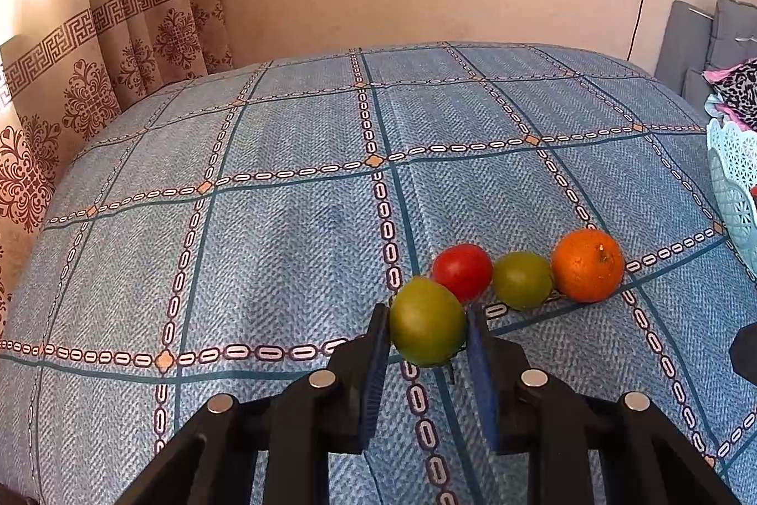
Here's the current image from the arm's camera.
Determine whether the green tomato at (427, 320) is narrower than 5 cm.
Yes

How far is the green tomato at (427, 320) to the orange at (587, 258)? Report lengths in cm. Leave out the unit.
8.8

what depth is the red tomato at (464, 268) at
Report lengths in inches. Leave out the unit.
6.0

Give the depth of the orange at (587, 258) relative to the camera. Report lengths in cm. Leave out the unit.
15.0

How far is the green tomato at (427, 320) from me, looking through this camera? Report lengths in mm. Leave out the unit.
110

